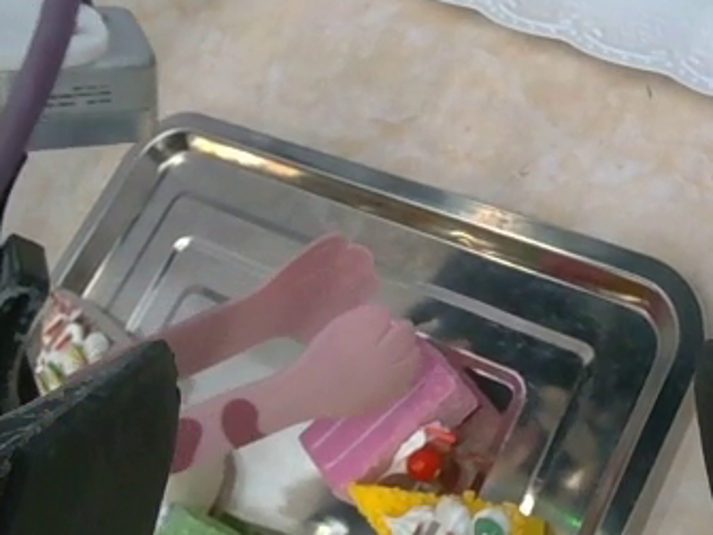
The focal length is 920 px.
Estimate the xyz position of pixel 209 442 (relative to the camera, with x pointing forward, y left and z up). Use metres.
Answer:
(0.323, 0.049, -0.059)

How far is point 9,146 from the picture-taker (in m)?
0.194

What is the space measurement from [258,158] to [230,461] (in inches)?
6.39

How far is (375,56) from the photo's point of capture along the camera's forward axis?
1.623 feet

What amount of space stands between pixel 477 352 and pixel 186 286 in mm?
174

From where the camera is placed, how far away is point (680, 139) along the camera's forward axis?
1.262 feet

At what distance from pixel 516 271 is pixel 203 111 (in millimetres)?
235

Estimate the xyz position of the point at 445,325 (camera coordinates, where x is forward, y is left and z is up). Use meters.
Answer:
(0.404, -0.040, -0.025)

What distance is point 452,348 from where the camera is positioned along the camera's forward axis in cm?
39.8

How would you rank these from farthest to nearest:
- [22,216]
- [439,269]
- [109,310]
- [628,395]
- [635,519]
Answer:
[22,216] → [109,310] → [439,269] → [628,395] → [635,519]

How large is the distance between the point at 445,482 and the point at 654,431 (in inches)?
3.30

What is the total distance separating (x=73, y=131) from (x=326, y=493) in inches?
8.43

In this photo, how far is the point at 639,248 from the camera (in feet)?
1.226

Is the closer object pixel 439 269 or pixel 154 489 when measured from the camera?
pixel 154 489

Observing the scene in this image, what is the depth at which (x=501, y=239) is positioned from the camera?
402 mm

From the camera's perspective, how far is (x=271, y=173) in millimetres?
495

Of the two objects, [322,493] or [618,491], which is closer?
[618,491]

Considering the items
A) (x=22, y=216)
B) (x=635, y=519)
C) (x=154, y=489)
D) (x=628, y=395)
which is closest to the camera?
(x=154, y=489)

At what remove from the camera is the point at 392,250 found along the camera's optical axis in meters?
0.435

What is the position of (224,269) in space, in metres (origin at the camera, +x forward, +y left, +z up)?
(0.483, 0.066, -0.001)

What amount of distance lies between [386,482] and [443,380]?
46 millimetres

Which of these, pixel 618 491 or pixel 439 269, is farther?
pixel 439 269

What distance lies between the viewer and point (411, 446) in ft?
1.188
